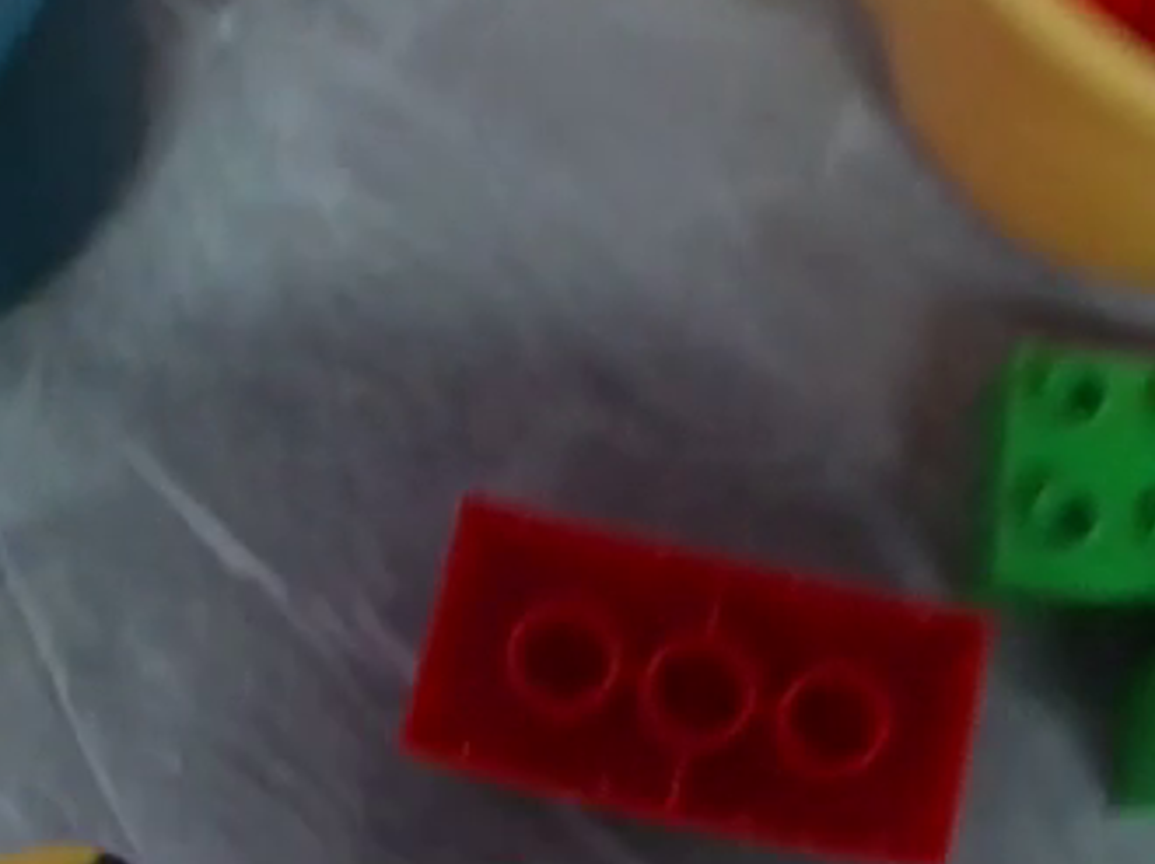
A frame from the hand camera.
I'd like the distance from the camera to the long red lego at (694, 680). 6.5 inches
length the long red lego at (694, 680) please 2.5 inches
